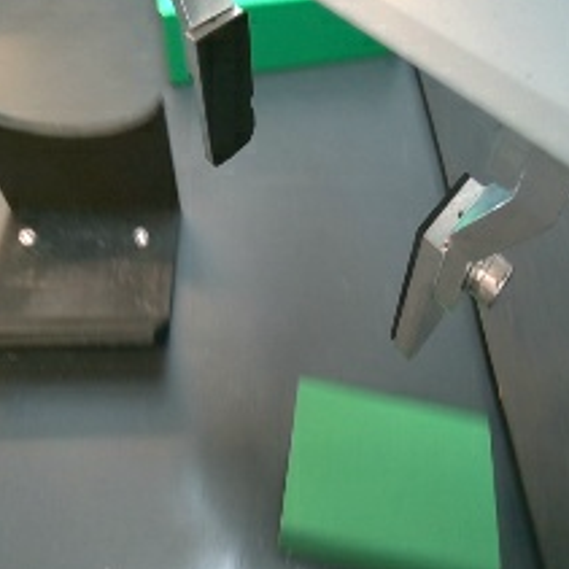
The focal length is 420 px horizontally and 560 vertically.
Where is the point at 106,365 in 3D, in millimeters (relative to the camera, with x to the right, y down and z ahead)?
(-109, 37, 257)

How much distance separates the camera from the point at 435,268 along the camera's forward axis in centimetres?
11.0

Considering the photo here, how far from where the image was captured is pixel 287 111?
1.229 feet

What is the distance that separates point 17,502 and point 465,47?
0.255m

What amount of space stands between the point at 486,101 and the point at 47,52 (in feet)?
1.433

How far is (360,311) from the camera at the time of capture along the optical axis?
11.17 inches

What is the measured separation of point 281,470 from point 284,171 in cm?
18.2

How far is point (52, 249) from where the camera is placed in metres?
0.286

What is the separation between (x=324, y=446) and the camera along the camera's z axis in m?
0.204

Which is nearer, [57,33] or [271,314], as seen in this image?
[271,314]

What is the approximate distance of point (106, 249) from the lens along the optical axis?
0.288m

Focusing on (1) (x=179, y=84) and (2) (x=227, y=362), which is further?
(1) (x=179, y=84)

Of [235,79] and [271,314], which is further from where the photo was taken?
[271,314]

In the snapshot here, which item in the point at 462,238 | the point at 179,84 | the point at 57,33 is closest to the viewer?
the point at 462,238

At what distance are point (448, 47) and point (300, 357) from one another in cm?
20.6

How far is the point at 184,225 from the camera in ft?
1.020

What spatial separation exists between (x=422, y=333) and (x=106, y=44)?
0.398 meters

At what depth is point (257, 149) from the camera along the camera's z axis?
350 mm

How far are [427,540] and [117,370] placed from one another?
187mm

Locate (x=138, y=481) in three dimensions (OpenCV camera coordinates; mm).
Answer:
(-79, 81, 227)

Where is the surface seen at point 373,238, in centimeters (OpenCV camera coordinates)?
(6.6, -2.5, 31.3)

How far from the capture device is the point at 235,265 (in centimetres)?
29.6

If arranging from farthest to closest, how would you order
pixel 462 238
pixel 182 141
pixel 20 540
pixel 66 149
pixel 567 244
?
pixel 182 141 > pixel 66 149 > pixel 567 244 > pixel 20 540 > pixel 462 238
